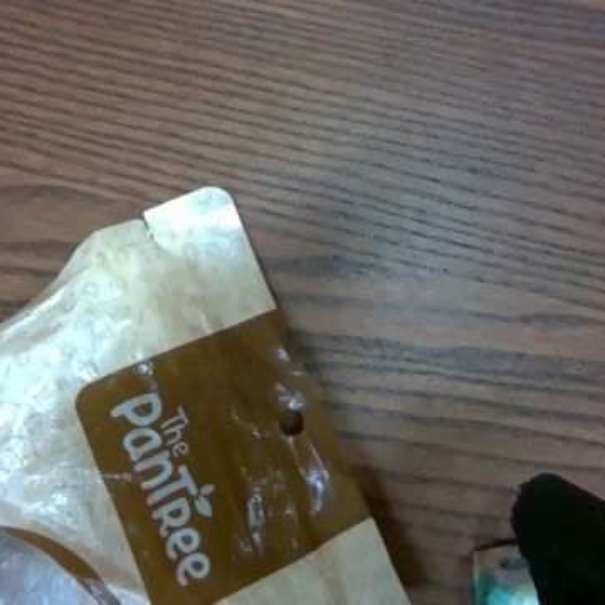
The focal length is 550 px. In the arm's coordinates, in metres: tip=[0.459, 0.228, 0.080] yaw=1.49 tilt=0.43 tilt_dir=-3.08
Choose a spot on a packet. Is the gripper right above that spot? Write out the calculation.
Packet: at (125, 417)
Spot straight below the gripper: (276, 418)
Error right in the image ≈ -0.041 m
Error up in the image ≈ 0.002 m
Image right, in the arm's axes = (cos(yaw), sin(yaw)) = (cos(1.49), sin(1.49)) = (0.081, 0.997)
Image up, in the arm's axes = (-sin(yaw), cos(yaw)) = (-0.997, 0.081)
Move = error right × image right + error up × image up = -0.041 × (0.081, 0.997) + 0.002 × (-0.997, 0.081) = (-0.005, -0.041) m
Target = tip + move = (0.459, 0.228) + (-0.005, -0.041) = (0.454, 0.187) m
Length of the move = √((-0.005)² + (-0.041)²) = 0.041 m
Lined up (within 0.02 m)? 0.041 ≥ 0.02, so no
